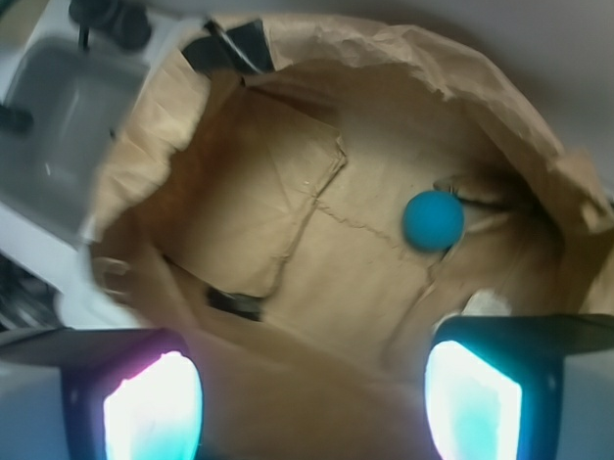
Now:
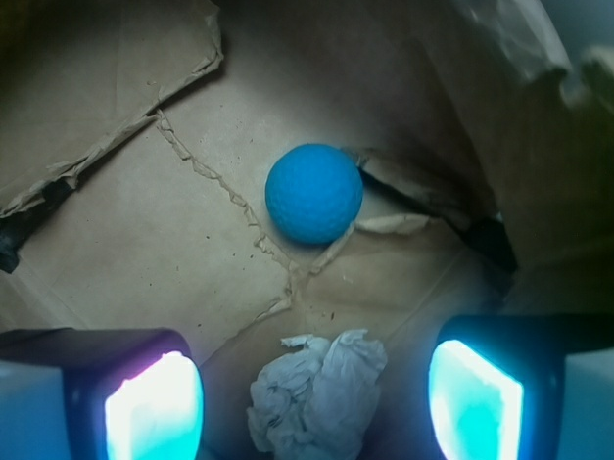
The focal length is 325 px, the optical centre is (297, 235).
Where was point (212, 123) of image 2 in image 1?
[350, 194]
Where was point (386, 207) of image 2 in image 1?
[480, 214]
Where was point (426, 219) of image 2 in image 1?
[507, 216]
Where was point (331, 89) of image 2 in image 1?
[416, 148]
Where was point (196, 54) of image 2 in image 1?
[328, 157]
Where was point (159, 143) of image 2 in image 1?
[323, 217]
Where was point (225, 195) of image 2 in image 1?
[372, 234]
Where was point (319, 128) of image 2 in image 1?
[416, 174]
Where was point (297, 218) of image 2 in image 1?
[432, 241]
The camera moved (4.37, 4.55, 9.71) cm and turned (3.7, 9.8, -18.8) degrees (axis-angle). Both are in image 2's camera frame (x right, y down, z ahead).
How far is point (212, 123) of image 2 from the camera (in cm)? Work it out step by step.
Match in image 1: (350, 194)
Lens distortion: small
Without the rotation = (350, 194) rotated by (-3.7, -9.8, 18.8) degrees = (302, 225)
Disparity in y = 225 - 123 = 102 px
Pixels from centre = 225 - 235 = -10 px
Depth = (focal length · move down - pixels from centre · move ahead) / disparity = (325 · 4.55 - (-10) · 9.71) / 102 = (1478.75 - (-97.1)) / 102 = 1575.85 / 102 = 15.4 cm
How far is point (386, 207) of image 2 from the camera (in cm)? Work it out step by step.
Match in image 1: (480, 214)
Lens distortion: small
Without the rotation = (480, 214) rotated by (-3.7, -9.8, 18.8) degrees = (408, 283)
Disparity in y = 283 - 207 = 76 px
Pixels from centre = 283 - 235 = 48 px
Depth = (focal length · move down - pixels from centre · move ahead) / disparity = (325 · 4.55 - 48 · 9.71) / 76 = (1478.75 - 466.08) / 76 = 1012.67 / 76 = 13.3 cm
